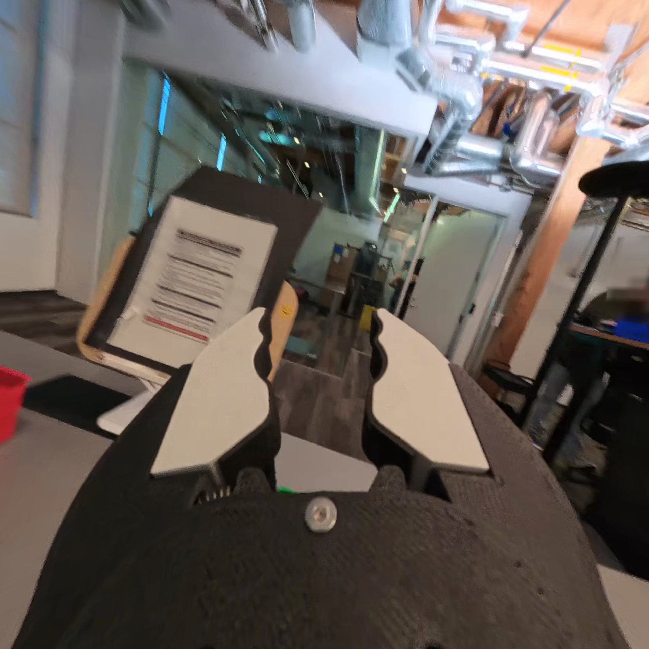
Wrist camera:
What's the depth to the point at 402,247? about 4.48 m
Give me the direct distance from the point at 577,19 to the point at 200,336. about 3.57 m
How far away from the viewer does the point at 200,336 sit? about 0.46 m
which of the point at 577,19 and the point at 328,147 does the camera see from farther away the point at 328,147
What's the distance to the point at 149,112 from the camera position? about 3.44 m
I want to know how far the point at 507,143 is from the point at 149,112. about 4.23 m
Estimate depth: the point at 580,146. about 2.26 m
